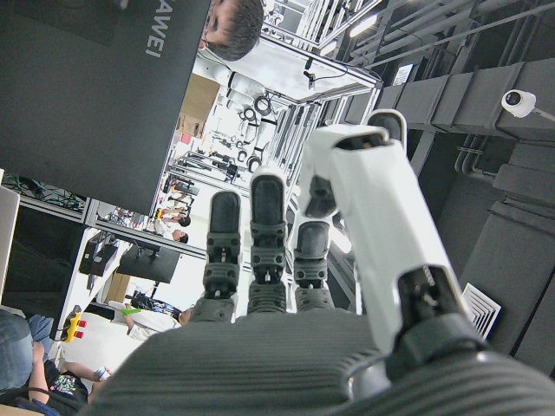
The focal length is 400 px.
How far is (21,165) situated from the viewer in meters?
0.529

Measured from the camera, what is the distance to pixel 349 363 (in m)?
0.089

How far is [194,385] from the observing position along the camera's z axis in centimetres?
8.7

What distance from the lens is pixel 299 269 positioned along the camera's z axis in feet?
0.671

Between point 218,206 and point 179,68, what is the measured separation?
369 mm

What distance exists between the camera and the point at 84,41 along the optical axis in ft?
1.618

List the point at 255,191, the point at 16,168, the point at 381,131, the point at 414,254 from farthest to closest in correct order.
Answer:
the point at 16,168
the point at 255,191
the point at 381,131
the point at 414,254

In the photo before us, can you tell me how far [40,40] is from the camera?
0.491 m

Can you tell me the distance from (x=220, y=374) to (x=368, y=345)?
3.5cm

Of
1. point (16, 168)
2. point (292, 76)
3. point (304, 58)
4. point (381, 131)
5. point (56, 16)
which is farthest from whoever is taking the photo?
point (292, 76)

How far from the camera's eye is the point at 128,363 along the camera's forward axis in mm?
94

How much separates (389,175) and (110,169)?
50.2 cm

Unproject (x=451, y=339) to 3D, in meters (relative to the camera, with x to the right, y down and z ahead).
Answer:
(0.034, 0.025, 0.078)

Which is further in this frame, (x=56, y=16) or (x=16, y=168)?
(x=16, y=168)

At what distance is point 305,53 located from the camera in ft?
6.489

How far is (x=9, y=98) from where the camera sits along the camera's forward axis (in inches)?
20.01

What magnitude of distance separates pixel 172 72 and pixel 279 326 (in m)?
0.473

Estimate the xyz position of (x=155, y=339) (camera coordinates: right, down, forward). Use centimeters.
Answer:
(-3.1, 3.2, 10.1)

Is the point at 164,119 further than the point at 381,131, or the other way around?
the point at 164,119

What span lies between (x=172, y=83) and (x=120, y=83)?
0.065 m

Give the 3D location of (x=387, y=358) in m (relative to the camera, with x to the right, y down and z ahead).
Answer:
(0.023, 0.031, 0.086)

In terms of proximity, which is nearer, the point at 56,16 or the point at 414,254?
the point at 414,254
